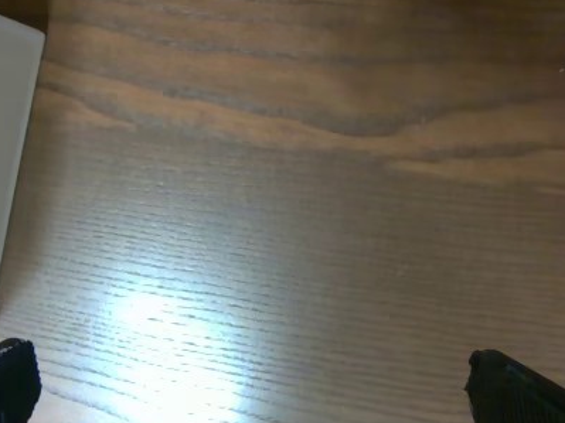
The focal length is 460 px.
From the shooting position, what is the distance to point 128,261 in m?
0.27

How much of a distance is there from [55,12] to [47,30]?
0.036 ft

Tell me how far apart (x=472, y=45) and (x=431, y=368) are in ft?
0.58

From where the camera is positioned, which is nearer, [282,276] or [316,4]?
[316,4]

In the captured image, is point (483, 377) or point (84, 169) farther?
point (84, 169)

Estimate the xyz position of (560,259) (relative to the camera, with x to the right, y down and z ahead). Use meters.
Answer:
(0.148, 0.026, 0.256)

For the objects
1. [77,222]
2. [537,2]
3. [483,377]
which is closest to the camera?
[483,377]

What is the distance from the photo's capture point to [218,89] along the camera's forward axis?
0.25 metres

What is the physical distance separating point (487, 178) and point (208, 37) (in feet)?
0.55

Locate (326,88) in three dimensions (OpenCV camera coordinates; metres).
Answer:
(0.023, -0.065, 0.246)

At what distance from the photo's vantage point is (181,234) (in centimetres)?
26.1

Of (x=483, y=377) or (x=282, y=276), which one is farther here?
(x=282, y=276)

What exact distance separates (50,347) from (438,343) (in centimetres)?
23.3

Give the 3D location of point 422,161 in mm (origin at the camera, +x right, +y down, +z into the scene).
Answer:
(74, -26, 251)

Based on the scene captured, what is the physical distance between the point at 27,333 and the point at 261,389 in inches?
5.87

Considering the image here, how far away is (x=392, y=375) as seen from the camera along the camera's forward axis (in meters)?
0.27

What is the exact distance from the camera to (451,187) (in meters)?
0.25

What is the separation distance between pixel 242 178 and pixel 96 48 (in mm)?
108

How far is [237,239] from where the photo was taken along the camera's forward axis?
0.26 metres

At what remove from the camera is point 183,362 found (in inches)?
10.76

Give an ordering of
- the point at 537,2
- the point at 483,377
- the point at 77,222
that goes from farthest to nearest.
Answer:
1. the point at 77,222
2. the point at 537,2
3. the point at 483,377

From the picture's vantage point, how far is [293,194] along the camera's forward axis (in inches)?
10.06

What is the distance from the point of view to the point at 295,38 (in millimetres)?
243
